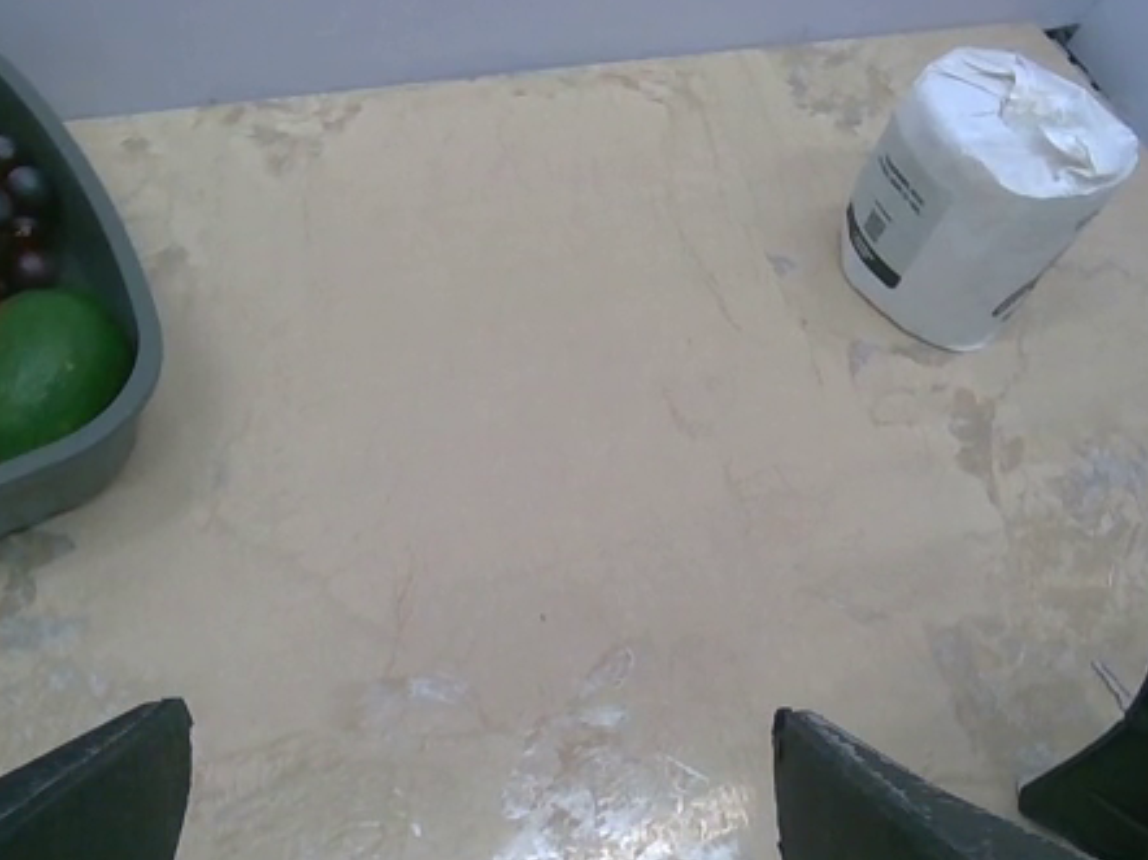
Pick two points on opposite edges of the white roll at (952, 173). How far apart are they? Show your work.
Real size: about 11.1 cm
Edges: (890, 120), (1056, 262)
Size in the image = sqrt((1056 - 890)^2 + (262 - 120)^2) = 218 px
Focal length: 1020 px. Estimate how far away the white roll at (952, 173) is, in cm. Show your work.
Distance from the camera = focal length * real size / size in the image = 1020 * 11.1 / 218 = 51.9 cm
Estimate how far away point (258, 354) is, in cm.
47.6
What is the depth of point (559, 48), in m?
0.61
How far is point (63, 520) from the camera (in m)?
0.42
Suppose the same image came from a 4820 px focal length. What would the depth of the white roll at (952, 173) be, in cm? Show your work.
Distance from the camera = focal length * real size / size in the image = 4820 * 11.1 / 218 = 245.4 cm
